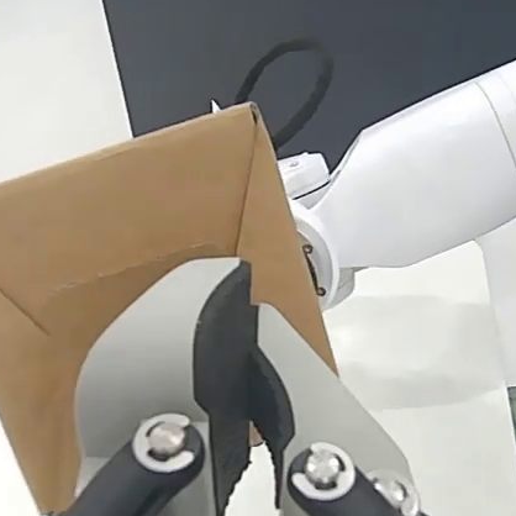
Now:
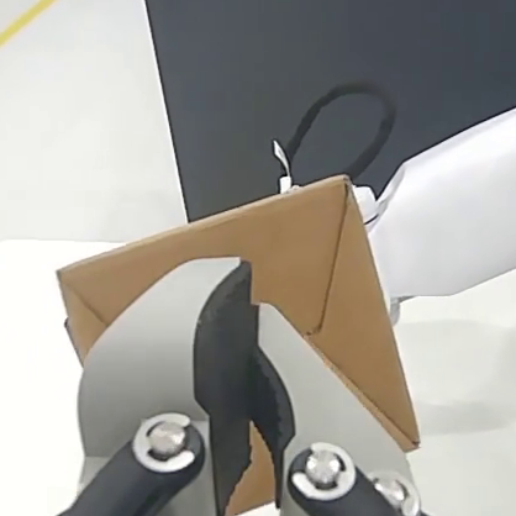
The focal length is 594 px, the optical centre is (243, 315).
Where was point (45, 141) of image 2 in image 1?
[1, 120]
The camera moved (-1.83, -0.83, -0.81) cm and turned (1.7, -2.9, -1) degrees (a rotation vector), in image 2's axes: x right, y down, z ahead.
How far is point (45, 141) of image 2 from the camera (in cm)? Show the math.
Match in image 1: (1, 120)
Lens distortion: small
Without the rotation = (1, 120) rotated by (-1.7, 2.9, 1) degrees = (41, 139)
Disparity in x = 41 − 45 = -4 px, too small to triangulate
Depth ≈ 217.7 cm
